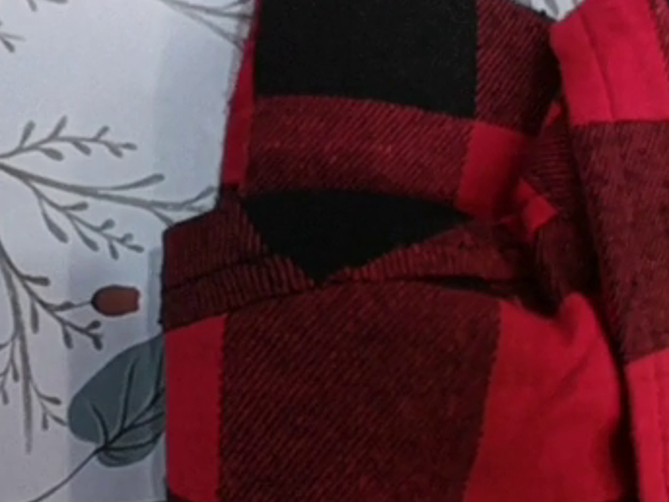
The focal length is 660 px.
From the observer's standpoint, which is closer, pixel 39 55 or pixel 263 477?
pixel 263 477

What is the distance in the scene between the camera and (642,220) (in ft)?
0.331

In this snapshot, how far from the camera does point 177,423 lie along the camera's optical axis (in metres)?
0.096

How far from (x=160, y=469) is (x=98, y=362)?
0.88 inches

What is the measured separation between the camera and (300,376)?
9.0cm

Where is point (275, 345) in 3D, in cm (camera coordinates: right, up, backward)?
(-0.8, -1.3, -9.0)

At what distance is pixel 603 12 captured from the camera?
106 mm

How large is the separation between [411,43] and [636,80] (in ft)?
0.127

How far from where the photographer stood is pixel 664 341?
0.100 m

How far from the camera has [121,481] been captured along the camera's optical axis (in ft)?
0.365

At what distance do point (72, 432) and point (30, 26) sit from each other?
0.073m

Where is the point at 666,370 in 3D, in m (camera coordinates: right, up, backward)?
(0.055, -0.019, -0.100)

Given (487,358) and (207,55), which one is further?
(207,55)

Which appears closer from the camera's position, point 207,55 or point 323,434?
point 323,434

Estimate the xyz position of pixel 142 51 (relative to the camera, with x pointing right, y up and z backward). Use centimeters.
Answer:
(-3.6, 3.7, -11.6)

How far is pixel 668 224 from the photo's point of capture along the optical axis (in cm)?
10.2

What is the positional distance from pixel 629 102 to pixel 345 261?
5.5cm

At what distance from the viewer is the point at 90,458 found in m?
0.110

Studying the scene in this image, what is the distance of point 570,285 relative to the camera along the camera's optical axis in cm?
10.1

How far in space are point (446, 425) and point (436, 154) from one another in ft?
0.146

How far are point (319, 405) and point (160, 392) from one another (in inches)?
1.52
